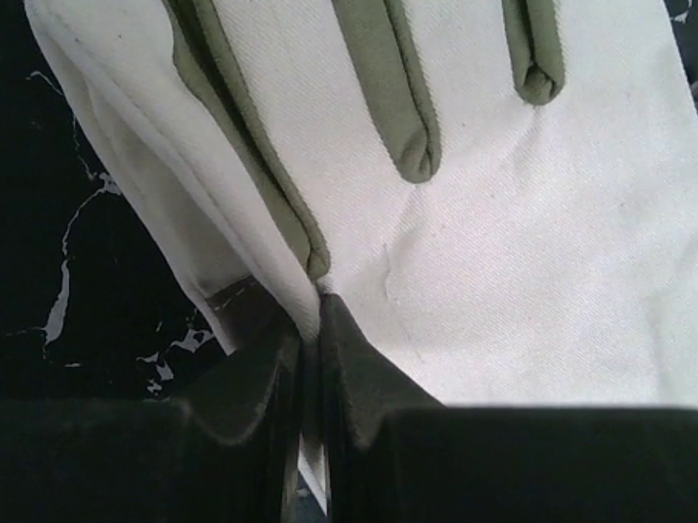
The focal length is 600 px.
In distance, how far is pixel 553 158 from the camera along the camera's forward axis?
150 millimetres

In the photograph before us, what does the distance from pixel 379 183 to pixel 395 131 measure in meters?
0.012

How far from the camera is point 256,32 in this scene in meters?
0.115

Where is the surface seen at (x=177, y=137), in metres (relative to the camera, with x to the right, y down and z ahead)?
(-0.031, -0.022, 0.105)

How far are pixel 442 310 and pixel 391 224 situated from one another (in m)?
0.027

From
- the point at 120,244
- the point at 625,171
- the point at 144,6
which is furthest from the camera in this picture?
the point at 625,171

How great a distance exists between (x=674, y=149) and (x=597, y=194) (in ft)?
0.079

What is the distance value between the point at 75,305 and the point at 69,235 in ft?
0.054

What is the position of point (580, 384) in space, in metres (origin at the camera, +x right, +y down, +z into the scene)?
(0.065, 0.034, 0.173)

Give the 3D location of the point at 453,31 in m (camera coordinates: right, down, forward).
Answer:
(0.023, -0.050, 0.130)

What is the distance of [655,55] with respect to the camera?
0.149 metres

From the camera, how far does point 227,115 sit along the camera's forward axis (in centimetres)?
11.9

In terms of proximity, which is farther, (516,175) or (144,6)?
(516,175)

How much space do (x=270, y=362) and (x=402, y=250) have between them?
59mm

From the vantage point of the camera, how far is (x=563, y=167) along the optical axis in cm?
15.2

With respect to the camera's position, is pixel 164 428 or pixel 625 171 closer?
pixel 164 428

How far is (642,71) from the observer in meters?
0.149

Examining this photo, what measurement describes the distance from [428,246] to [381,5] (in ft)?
0.187

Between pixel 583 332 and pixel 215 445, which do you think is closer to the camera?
pixel 215 445

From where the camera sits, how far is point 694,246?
17.1 centimetres

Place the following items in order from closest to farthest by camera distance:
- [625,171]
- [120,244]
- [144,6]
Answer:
1. [144,6]
2. [120,244]
3. [625,171]

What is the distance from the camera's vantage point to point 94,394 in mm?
141

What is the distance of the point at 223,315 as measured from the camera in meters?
0.130
